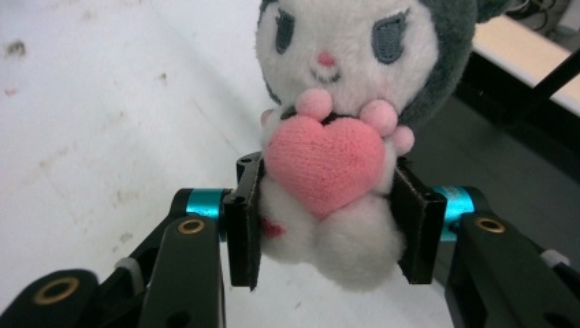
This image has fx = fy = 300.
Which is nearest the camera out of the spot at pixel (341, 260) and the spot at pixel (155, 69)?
The spot at pixel (341, 260)
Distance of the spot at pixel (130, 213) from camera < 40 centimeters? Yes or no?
Yes
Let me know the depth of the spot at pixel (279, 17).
7.7 centimeters
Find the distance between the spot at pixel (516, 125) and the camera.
23.6 centimeters
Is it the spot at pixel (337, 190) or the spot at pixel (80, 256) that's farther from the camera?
The spot at pixel (80, 256)
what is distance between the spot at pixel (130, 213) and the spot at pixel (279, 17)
19.4 centimeters
